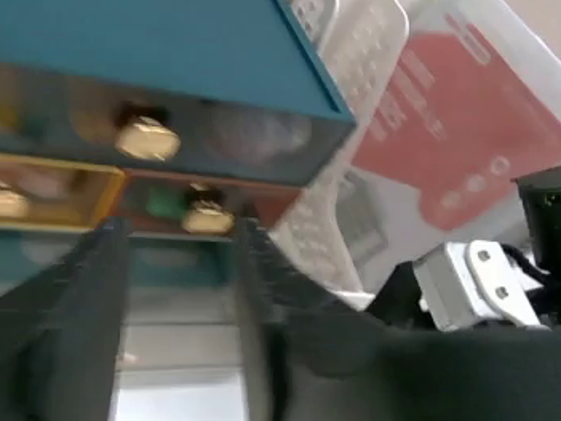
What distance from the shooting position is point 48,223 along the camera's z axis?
0.452m

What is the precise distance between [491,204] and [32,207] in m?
0.388

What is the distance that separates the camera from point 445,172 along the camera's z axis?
614 millimetres

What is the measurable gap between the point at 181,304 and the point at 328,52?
0.989 ft

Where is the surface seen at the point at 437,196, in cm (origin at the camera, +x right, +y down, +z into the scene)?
(14.6, -1.5, 61.3)

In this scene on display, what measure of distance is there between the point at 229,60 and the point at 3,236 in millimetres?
255

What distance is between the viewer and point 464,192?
59.5 cm

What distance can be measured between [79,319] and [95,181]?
1.179 feet

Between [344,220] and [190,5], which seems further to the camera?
[344,220]

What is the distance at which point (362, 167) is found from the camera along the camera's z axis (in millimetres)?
679

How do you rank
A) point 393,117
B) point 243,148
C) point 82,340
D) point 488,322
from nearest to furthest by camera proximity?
point 82,340 → point 488,322 → point 243,148 → point 393,117

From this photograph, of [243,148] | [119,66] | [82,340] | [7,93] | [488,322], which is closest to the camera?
[82,340]

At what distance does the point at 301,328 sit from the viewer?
0.270ft

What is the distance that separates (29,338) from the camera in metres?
0.075

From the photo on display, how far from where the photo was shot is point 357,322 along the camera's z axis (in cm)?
8.7

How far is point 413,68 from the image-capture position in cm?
65.4

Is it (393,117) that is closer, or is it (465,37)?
(465,37)

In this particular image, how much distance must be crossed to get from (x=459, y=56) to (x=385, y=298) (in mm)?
325

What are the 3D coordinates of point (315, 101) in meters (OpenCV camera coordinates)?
(0.026, -0.083, 0.476)

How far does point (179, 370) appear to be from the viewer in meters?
0.540

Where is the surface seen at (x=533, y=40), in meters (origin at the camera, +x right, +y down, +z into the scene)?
(0.224, -0.152, 0.576)

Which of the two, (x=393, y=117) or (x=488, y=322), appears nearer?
(x=488, y=322)

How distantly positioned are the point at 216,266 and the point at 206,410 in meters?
0.153
